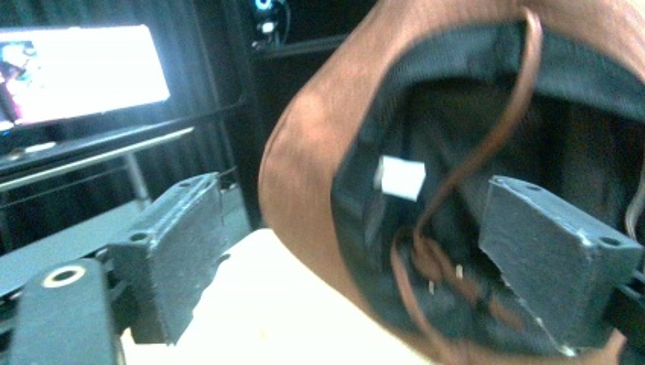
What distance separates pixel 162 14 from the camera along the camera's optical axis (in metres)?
1.837

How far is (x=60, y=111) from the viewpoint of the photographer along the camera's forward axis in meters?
1.390

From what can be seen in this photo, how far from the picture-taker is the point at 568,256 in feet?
0.228

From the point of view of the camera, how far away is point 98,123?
1.534 m

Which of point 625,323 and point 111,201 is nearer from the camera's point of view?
point 625,323

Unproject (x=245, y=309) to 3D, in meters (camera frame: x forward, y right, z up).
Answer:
(0.504, -0.118, -0.194)

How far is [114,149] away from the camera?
1.138 m

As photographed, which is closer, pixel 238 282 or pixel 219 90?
pixel 238 282

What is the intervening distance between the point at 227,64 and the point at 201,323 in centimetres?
116.8

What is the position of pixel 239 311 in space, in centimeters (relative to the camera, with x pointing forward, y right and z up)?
(50.4, -12.7, -19.6)

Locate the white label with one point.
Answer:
[402, 178]

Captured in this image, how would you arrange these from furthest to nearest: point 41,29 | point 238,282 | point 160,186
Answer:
point 160,186
point 41,29
point 238,282

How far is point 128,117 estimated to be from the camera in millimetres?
1644

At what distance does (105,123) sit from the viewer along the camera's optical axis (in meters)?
1.561

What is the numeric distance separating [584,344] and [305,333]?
1.369 ft

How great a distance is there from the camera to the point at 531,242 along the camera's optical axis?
80mm

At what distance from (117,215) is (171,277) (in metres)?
1.868
